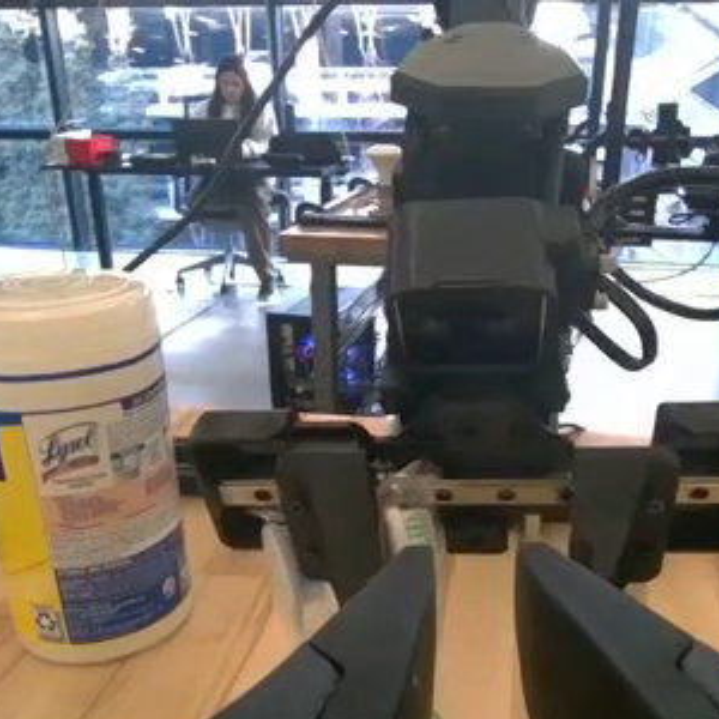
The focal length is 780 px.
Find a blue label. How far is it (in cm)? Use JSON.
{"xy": [121, 595], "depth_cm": 44.9}
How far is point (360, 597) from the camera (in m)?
0.085
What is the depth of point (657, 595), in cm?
52.9
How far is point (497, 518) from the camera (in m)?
0.257
